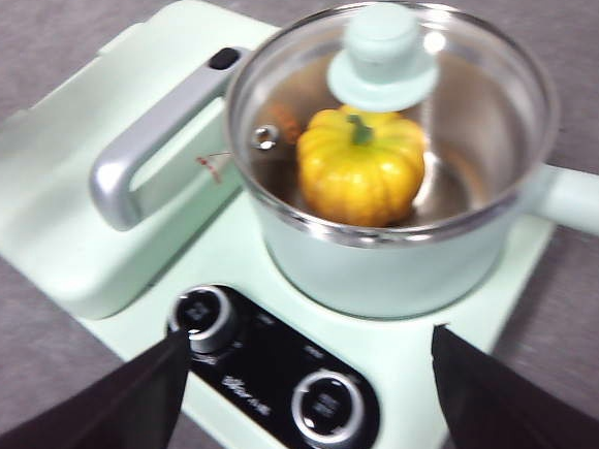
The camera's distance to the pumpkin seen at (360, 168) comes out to 10.3 inches.
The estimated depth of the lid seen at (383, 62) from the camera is 7.9 inches.
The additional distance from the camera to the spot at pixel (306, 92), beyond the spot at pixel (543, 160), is 3.2 inches.
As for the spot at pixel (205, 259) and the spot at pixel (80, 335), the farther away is the spot at pixel (80, 335).
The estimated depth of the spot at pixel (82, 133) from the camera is 12.9 inches.
